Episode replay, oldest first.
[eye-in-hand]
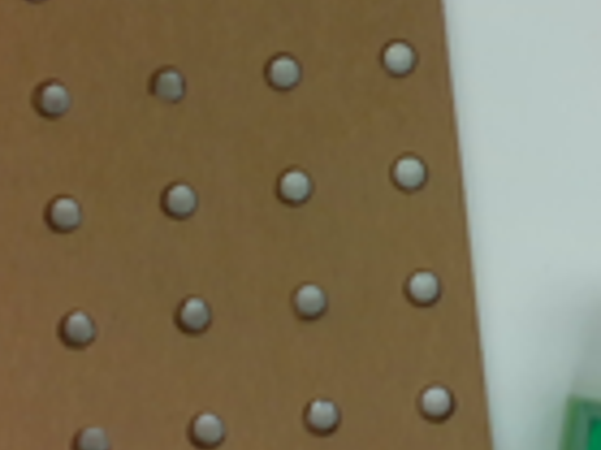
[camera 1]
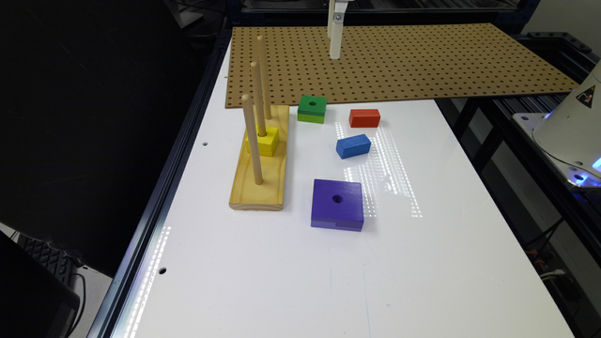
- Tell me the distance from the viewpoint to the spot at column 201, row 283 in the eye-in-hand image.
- About 283 millimeters
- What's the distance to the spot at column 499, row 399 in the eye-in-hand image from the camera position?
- About 283 millimeters
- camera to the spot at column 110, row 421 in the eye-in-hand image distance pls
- About 285 millimeters
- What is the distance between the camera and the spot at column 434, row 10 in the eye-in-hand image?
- About 279 millimeters
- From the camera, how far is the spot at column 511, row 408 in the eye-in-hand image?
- About 283 millimeters
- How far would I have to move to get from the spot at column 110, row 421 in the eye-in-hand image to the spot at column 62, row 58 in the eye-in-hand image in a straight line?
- About 78 millimeters
